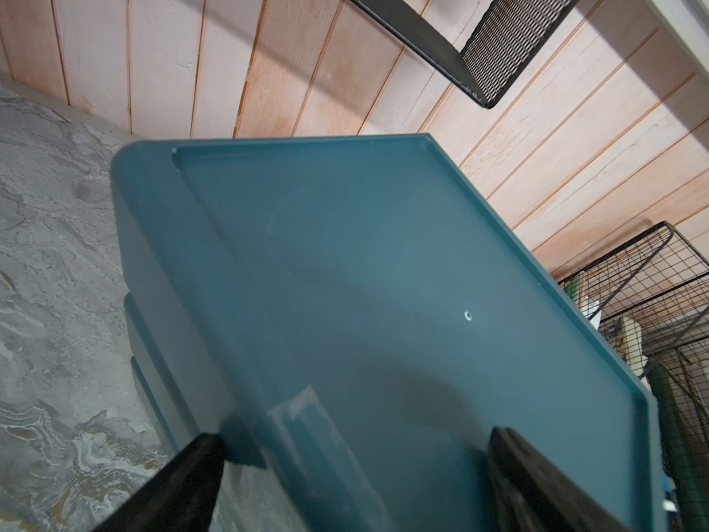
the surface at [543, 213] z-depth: 45.0 cm
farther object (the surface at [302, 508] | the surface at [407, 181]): the surface at [407, 181]
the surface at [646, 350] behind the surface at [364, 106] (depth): 16.1 cm
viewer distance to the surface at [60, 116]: 33.2 cm
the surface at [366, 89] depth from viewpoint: 34.3 cm
